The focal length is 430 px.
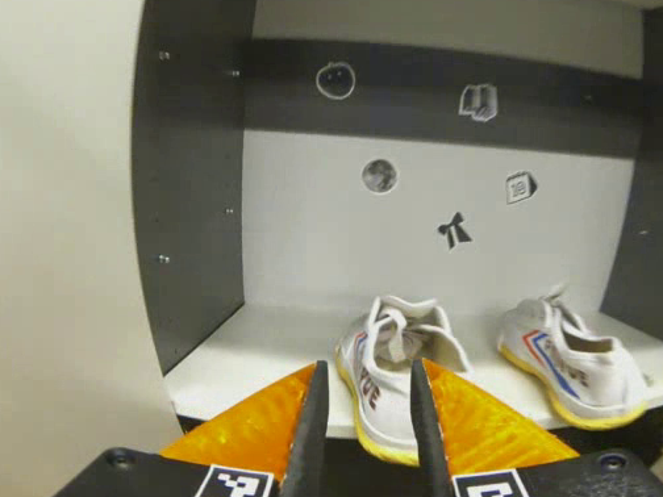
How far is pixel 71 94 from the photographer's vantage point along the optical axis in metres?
0.15

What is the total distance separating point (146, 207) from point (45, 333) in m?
0.13

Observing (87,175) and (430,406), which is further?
(87,175)

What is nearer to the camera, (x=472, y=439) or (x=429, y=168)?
(x=472, y=439)

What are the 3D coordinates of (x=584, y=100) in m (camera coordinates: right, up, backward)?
(0.292, 0.188, -0.394)

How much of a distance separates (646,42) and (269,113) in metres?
0.48

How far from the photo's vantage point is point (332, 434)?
263 millimetres

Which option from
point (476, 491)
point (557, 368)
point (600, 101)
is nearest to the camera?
point (476, 491)

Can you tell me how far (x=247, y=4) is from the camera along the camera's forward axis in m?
0.36

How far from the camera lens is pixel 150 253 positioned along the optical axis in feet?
0.88

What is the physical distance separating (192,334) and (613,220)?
506mm

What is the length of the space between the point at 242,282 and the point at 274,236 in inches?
3.21

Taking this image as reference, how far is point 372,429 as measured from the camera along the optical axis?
22.1cm

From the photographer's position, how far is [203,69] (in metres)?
0.30

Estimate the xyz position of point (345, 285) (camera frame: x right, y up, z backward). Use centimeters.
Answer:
(1.6, -5.3, -51.6)

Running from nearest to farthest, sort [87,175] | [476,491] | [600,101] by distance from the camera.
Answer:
[476,491]
[87,175]
[600,101]

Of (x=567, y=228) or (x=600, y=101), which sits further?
(x=567, y=228)

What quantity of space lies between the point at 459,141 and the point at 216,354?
352mm

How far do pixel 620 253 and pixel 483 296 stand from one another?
19.7 cm

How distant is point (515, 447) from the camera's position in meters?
0.09

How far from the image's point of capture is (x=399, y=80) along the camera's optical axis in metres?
0.41

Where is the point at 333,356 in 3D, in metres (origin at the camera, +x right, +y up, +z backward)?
(0.000, -0.118, -0.390)

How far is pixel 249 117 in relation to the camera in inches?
17.34
